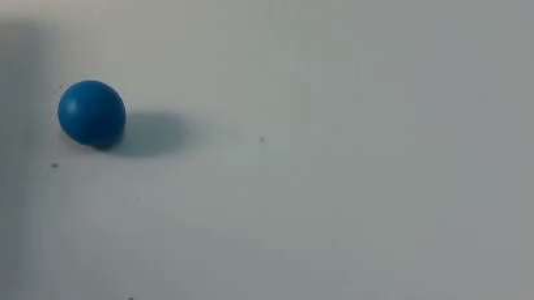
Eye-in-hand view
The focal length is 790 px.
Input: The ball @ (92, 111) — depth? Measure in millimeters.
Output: The camera is 490 mm from the ball @ (92, 111).
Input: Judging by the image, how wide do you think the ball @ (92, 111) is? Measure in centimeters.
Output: Maybe 4.2 cm.
